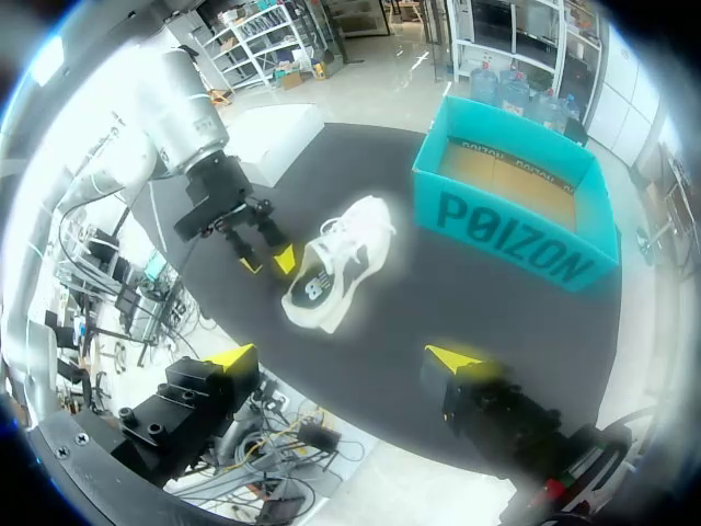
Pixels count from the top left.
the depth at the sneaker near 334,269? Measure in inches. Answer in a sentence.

The sneaker near 334,269 appears at a camera distance of 13.7 inches.

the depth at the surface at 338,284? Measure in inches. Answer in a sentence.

The surface at 338,284 appears at a camera distance of 14.2 inches.

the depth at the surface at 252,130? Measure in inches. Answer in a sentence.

The surface at 252,130 appears at a camera distance of 25.8 inches.

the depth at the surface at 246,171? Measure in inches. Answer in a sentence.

The surface at 246,171 appears at a camera distance of 23.8 inches.

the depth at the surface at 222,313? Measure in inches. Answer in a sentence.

The surface at 222,313 appears at a camera distance of 20.1 inches.

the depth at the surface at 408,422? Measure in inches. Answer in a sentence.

The surface at 408,422 appears at a camera distance of 12.8 inches.

